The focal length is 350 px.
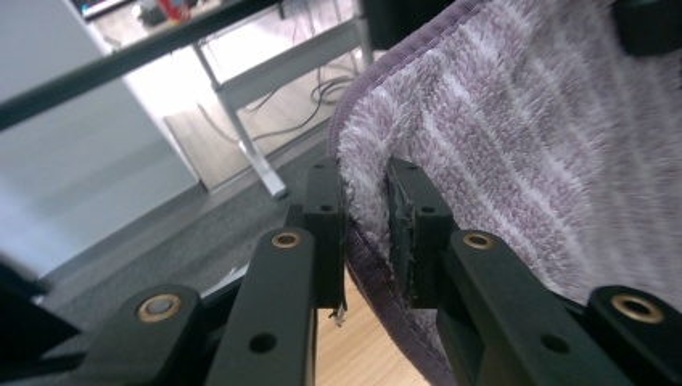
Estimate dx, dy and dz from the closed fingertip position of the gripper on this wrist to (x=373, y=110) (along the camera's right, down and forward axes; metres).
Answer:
(0.000, -0.026, -0.009)

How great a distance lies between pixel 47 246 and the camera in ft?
4.281

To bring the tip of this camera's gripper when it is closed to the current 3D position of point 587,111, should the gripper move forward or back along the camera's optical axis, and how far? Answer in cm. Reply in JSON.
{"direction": "forward", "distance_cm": 2.2}

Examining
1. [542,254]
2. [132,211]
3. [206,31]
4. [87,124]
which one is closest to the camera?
[542,254]

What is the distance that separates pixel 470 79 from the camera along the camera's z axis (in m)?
0.120

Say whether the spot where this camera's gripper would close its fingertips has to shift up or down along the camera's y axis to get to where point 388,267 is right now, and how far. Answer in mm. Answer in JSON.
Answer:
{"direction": "down", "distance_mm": 20}

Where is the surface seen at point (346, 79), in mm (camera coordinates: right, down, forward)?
(32, -666, 2043)

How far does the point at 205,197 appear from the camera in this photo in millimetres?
1579

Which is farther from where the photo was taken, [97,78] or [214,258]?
[214,258]

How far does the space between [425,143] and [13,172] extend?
1482mm

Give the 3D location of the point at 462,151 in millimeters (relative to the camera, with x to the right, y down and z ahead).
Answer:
(42, -14, 120)

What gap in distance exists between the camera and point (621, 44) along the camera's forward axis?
12.8 cm

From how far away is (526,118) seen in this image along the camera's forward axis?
12.8 cm

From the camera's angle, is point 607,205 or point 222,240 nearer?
point 607,205

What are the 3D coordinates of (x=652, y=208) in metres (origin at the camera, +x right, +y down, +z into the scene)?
(0.123, 0.006, 0.137)

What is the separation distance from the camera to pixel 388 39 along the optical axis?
1.652m

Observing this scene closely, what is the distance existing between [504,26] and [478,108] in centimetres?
2.9

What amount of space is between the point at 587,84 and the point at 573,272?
71 mm

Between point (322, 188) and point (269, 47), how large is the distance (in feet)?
8.456

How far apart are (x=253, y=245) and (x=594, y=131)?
1292 millimetres

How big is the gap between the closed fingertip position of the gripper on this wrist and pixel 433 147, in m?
0.026

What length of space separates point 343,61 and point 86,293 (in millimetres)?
1793

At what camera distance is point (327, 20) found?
74.60 inches

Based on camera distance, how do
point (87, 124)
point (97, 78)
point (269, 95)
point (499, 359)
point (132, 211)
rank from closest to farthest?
1. point (499, 359)
2. point (97, 78)
3. point (87, 124)
4. point (132, 211)
5. point (269, 95)

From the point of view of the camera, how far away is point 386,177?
10.3 cm

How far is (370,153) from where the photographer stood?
10.1 centimetres
